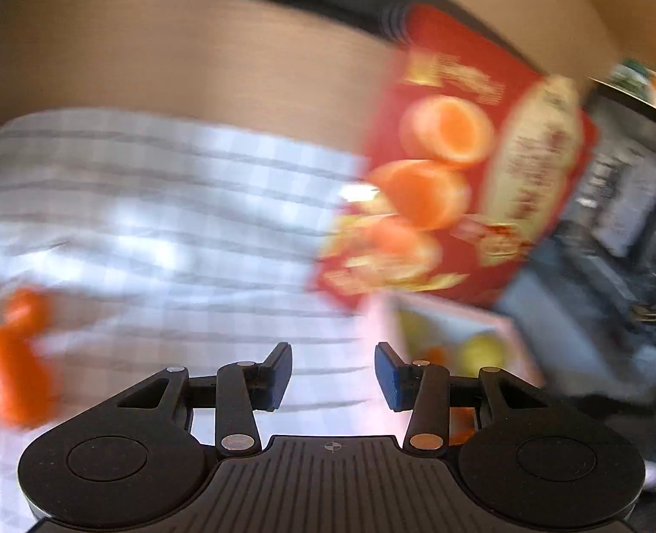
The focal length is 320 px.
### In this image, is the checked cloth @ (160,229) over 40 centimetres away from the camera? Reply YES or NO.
NO

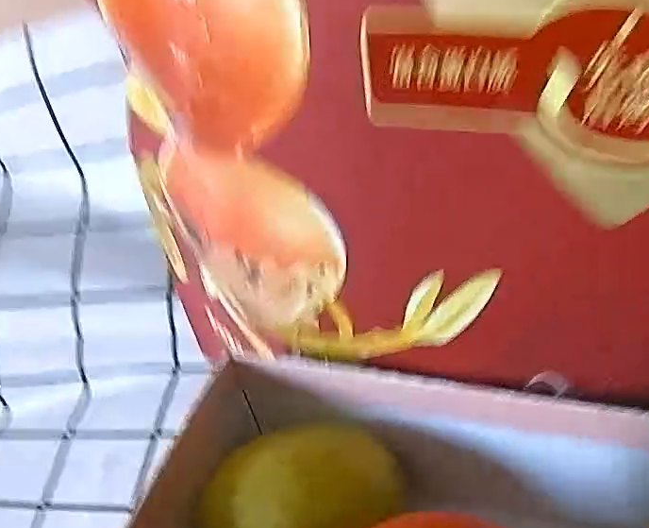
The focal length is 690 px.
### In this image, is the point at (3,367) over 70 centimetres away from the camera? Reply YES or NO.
NO

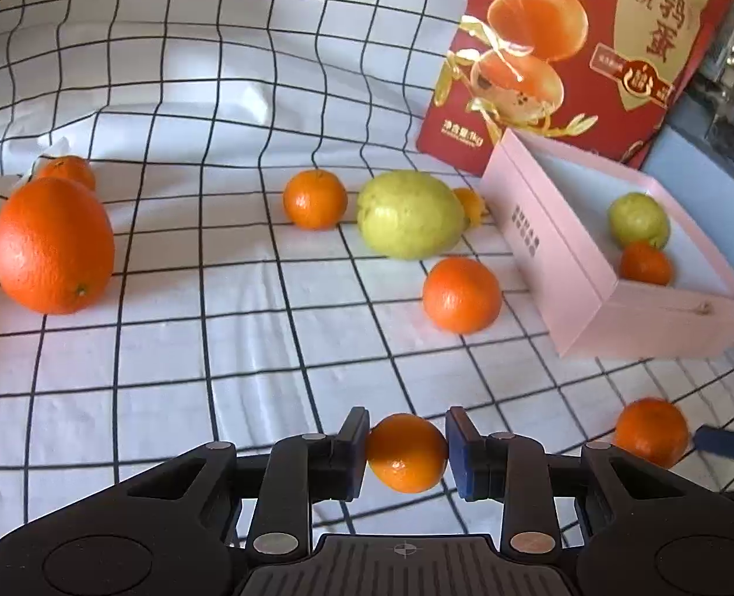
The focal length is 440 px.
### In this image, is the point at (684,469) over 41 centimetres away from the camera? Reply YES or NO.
NO

